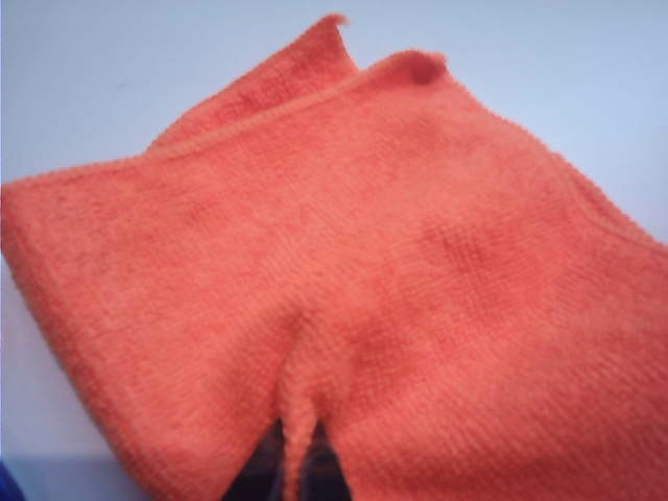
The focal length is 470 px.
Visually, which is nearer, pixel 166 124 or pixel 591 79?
pixel 166 124

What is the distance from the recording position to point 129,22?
193mm

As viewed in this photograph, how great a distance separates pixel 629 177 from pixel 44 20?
234 mm

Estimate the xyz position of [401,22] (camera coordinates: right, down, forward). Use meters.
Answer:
(0.026, -0.101, 0.209)

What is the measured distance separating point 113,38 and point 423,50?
4.91 inches

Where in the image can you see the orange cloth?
(344, 262)

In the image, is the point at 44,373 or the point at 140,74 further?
the point at 140,74

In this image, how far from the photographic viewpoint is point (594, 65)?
0.675 ft

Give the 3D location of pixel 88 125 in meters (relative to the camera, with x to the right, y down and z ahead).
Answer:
(-0.088, -0.043, 0.164)

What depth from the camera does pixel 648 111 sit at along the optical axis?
0.636ft

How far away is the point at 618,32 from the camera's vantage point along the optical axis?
0.721ft

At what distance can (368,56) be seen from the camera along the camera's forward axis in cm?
19.5

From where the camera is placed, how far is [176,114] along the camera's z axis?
170mm

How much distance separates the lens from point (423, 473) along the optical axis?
0.106 meters

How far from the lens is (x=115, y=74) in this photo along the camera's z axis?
17.7 centimetres

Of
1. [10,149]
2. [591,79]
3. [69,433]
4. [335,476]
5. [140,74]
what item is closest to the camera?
[335,476]

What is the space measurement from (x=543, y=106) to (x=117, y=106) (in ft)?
0.529
